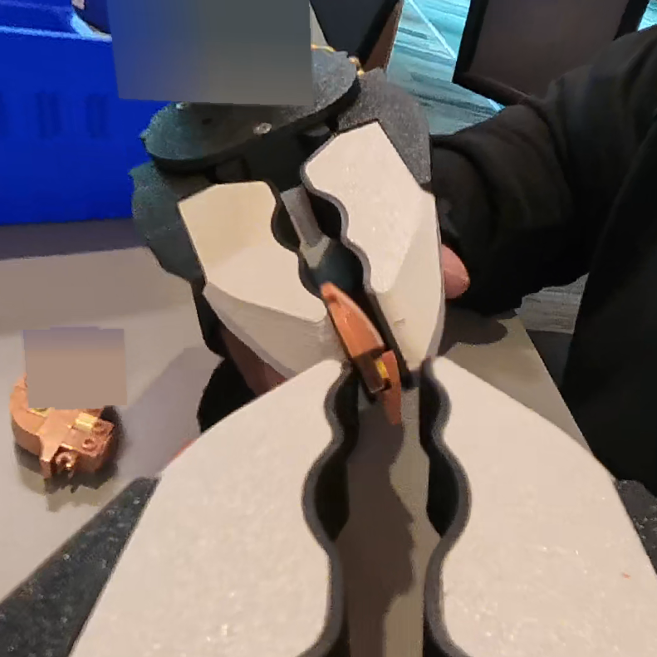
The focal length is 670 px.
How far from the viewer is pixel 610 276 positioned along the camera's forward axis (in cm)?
38.1

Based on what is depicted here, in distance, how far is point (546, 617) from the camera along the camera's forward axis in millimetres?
68

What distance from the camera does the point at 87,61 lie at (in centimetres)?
35.0

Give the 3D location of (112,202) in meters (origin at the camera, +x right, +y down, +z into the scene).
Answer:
(-0.120, -0.068, 0.411)

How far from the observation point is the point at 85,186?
0.396m

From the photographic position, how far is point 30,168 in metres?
0.375

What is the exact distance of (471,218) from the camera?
0.389 meters

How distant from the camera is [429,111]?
3.320 m

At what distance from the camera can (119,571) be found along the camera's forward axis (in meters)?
0.079

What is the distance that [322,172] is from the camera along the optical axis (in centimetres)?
20.1
